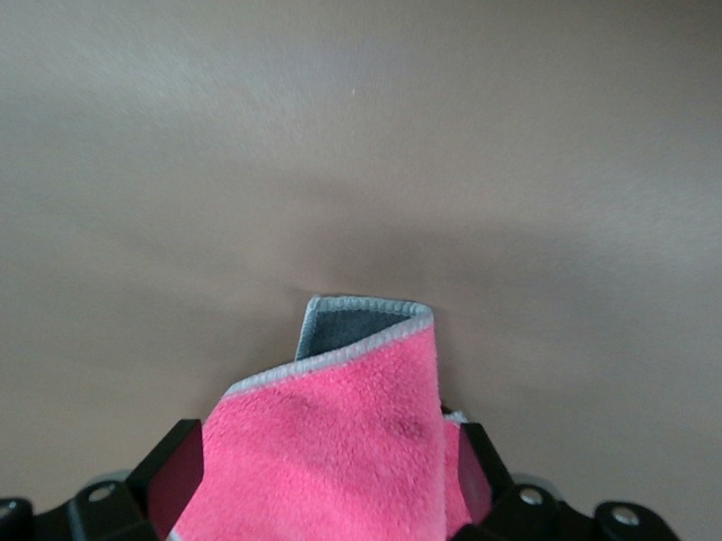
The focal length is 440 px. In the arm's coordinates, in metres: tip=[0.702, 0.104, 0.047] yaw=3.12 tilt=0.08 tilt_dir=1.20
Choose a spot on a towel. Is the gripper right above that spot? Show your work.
Towel: pixel (329, 445)
Going straight down, the gripper lands at: (338, 407)
Gap right in the image: about -0.005 m
Gap up in the image: about -0.018 m
Image right, in the arm's axes = (cos(yaw), sin(yaw)) = (cos(3.12), sin(3.12)) = (-1.000, 0.022)
Image up, in the arm's axes = (-sin(yaw), cos(yaw)) = (-0.022, -1.000)
Move = gap right * image right + gap up * image up = -0.005 * (-1.000, 0.022) + (-0.018) * (-0.022, -1.000) = (0.005, 0.018) m
Goal = tip + move = (0.702, 0.104) + (0.005, 0.018) = (0.707, 0.122) m
Length of the move = sqrt(0.005^2 + 0.018^2) = 0.019 m
Lined up (within 0.02 m)? 0.019 < 0.02, so yes
